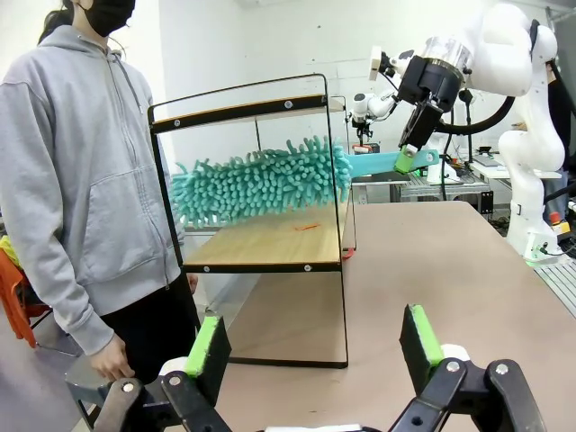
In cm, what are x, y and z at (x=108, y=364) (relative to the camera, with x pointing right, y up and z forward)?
(-31.6, -25.3, 47.5)

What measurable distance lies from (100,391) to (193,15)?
2.44m

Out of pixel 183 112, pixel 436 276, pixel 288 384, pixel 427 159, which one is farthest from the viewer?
pixel 436 276

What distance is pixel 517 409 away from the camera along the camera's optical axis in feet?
0.21

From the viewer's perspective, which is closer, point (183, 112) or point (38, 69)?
point (183, 112)

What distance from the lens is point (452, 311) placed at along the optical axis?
0.48 m

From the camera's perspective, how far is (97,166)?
52.7 centimetres

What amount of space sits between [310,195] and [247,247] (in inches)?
4.53

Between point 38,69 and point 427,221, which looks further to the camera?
point 427,221

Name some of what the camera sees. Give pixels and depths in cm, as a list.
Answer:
- grey hoodie (82, 162): 49.3 cm

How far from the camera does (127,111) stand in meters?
0.60

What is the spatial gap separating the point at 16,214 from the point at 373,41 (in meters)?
3.34

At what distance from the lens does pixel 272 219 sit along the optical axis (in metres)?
0.47

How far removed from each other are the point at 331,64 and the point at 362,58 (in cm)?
32.0

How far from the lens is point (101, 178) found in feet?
1.76

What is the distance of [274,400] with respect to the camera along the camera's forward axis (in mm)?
362

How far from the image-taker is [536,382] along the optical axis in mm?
293

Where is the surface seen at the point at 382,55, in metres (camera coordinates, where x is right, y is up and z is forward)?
(0.144, 0.255, 0.445)
